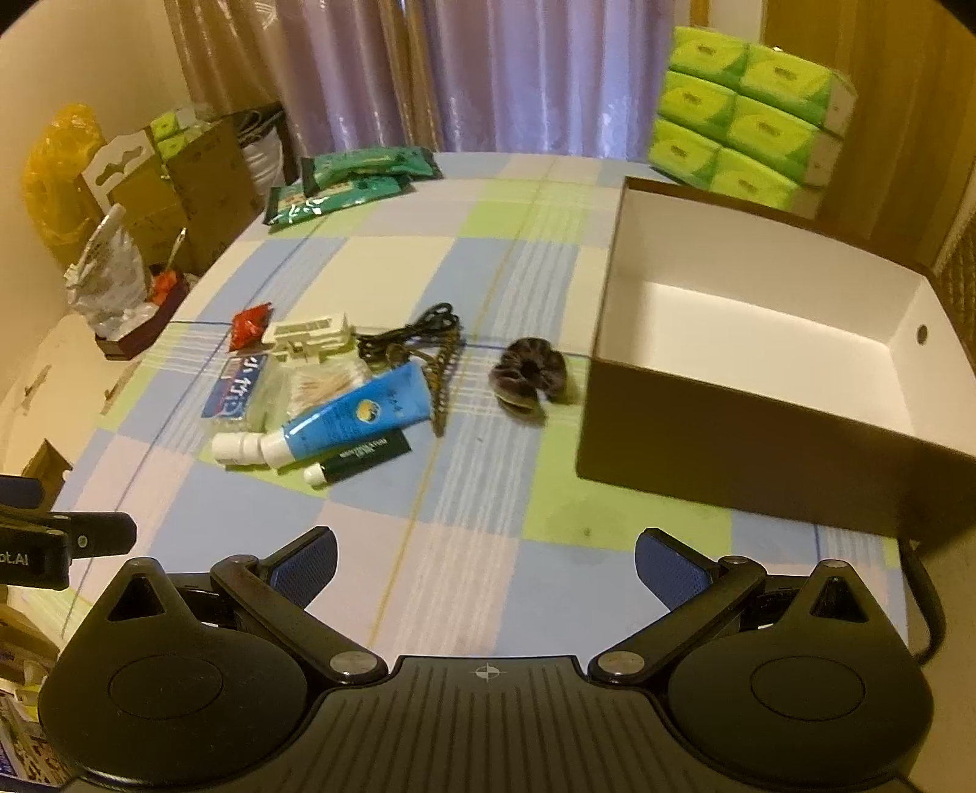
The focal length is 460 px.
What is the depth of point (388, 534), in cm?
30.2
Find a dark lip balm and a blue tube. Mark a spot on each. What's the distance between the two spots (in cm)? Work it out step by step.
Dark lip balm: pixel (364, 455), depth ≈ 33.0 cm
Blue tube: pixel (394, 400), depth ≈ 35.0 cm
Offset in the image plane ≈ 4.6 cm
Depth offset = 35.0 − 33.0 = 2.0 cm
Straight-line distance = √(offset in the image plane² + depth offset²) = √(4.6² + 2.0²) = 5.0 cm
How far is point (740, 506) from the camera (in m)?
0.283
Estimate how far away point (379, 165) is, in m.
0.589
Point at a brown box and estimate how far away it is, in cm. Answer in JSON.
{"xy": [770, 367], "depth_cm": 35.8}
